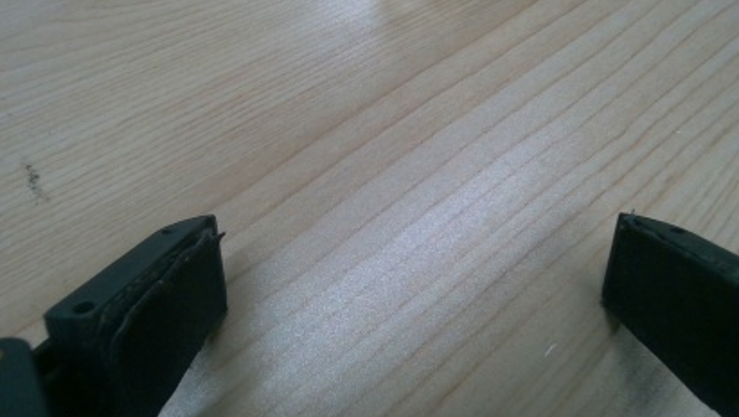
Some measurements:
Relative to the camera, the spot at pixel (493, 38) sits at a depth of 0.14 meters.
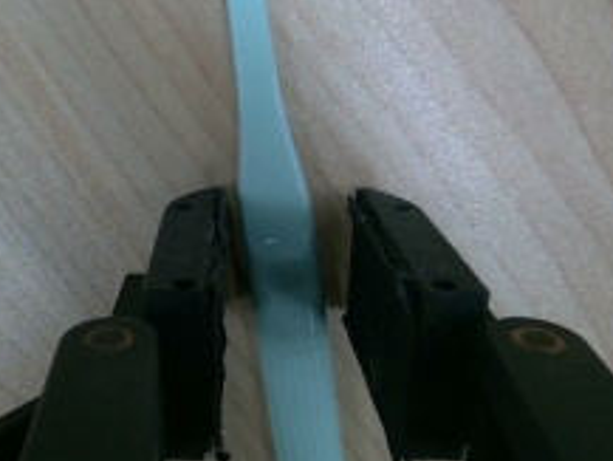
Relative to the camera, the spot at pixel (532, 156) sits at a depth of 0.11 meters.
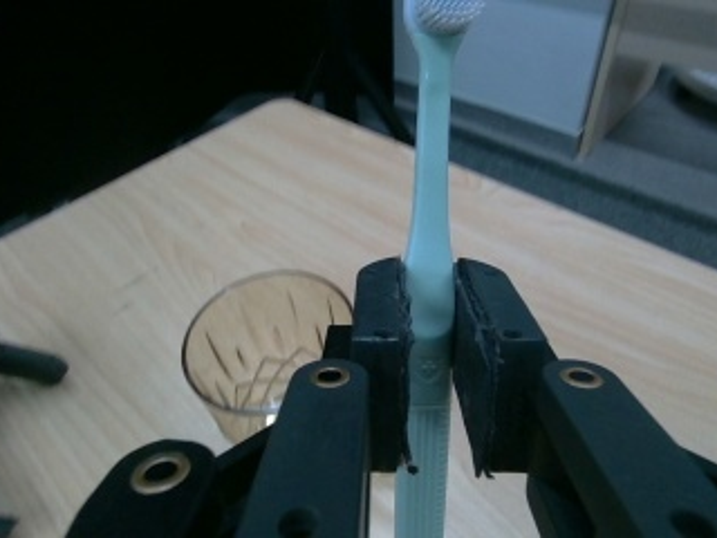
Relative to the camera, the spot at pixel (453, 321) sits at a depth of 0.10 meters.
